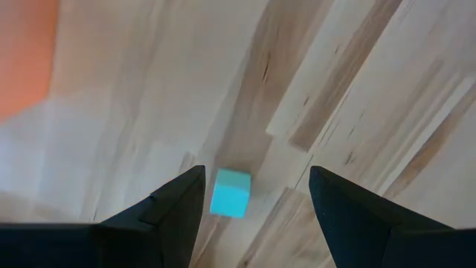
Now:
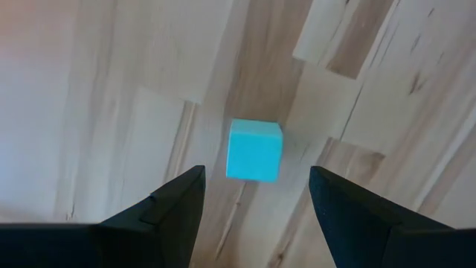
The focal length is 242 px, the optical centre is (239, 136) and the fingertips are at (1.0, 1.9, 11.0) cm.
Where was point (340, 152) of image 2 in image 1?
[293, 198]
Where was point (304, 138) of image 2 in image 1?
[268, 186]
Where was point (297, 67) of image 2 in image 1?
[268, 139]
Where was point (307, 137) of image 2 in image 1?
[270, 186]
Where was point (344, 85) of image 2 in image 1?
[300, 154]
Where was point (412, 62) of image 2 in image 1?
[348, 144]
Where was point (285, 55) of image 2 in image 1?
[260, 130]
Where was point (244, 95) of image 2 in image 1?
[228, 153]
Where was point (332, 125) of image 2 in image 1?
[289, 179]
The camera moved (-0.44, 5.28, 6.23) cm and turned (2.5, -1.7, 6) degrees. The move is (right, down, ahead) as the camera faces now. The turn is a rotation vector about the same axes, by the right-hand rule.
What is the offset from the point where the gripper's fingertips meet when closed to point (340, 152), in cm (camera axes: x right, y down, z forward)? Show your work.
Match in image 1: (293, 198)
Lens distortion: small
Without the rotation = (293, 198) rotated by (-2.5, 1.7, -6) degrees = (308, 203)
Disparity in y = 203 - 152 = 51 px
Pixels from centre = 203 - 136 = 67 px
Depth = (focal length · move down - pixels from centre · move ahead) / disparity = (242 · 5.28 - 67 · 6.23) / 51 = (1277.76 - 417.41) / 51 = 860.35 / 51 = 16.9 cm
Right of the camera = (x - centre x) · depth / focal length = (340 - 239) · 16.9 / 242 = 7.1 cm
Down from the camera = (y - centre y) · depth / focal length = (152 - 136) · 16.9 / 242 = 1.1 cm
Offset = (right, down, depth) - fingertips = (7.1, 1.1, 16.9) - (1.0, 1.9, 11.0) = (6.1, -0.8, 5.9) cm
Would closing now pinch that exact spot? no
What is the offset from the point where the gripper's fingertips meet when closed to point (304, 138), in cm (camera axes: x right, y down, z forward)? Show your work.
Match in image 1: (268, 186)
Lens distortion: small
Without the rotation = (268, 186) rotated by (-2.5, 1.7, -6) degrees = (281, 194)
Disparity in y = 194 - 138 = 56 px
Pixels from centre = 194 - 136 = 58 px
Depth = (focal length · move down - pixels from centre · move ahead) / disparity = (242 · 5.28 - 58 · 6.23) / 56 = (1277.76 - 361.34) / 56 = 916.42 / 56 = 16.4 cm
Right of the camera = (x - centre x) · depth / focal length = (304 - 239) · 16.4 / 242 = 4.4 cm
Down from the camera = (y - centre y) · depth / focal length = (138 - 136) · 16.4 / 242 = 0.1 cm
Offset = (right, down, depth) - fingertips = (4.4, 0.1, 16.4) - (1.0, 1.9, 11.0) = (3.4, -1.8, 5.4) cm
Would closing now pinch that exact spot? no
